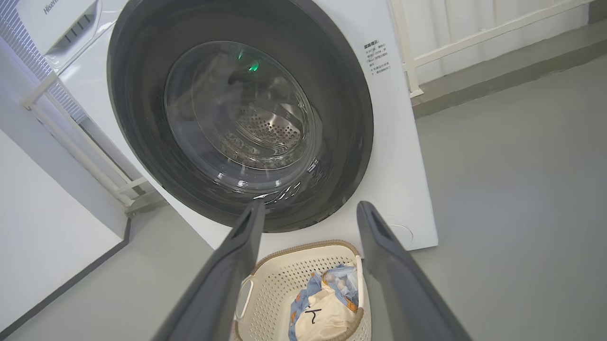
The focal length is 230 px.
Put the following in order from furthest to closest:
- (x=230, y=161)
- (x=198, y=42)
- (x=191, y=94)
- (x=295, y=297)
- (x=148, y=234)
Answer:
(x=148, y=234)
(x=295, y=297)
(x=230, y=161)
(x=191, y=94)
(x=198, y=42)

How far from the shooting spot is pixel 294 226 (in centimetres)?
49.9

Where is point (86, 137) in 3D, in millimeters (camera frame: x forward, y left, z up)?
(1340, 1274, 196)

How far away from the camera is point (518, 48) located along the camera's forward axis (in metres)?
1.015

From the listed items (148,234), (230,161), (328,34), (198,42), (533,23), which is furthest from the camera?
(148,234)

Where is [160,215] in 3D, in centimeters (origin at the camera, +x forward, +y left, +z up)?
(148.5, 90.5, -28.8)

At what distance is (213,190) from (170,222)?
101.0cm

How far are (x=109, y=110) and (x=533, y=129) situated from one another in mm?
1106

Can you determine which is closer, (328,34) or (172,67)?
(328,34)

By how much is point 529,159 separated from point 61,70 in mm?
1094

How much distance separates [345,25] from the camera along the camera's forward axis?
0.316 metres

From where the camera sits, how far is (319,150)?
0.431m

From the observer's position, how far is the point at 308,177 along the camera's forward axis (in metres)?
0.456

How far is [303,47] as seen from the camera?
305mm

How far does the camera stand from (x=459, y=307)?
42.6 centimetres

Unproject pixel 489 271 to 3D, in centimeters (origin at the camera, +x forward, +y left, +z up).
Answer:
(45.1, -36.9, -20.0)

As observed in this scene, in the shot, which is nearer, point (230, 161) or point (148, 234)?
point (230, 161)

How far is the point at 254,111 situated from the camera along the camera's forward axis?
1.470ft

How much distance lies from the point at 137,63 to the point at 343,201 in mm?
410

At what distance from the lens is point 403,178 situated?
1.422 ft

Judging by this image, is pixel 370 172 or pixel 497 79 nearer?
pixel 370 172

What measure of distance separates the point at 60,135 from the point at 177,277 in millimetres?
1215

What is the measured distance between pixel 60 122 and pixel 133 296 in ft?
3.751
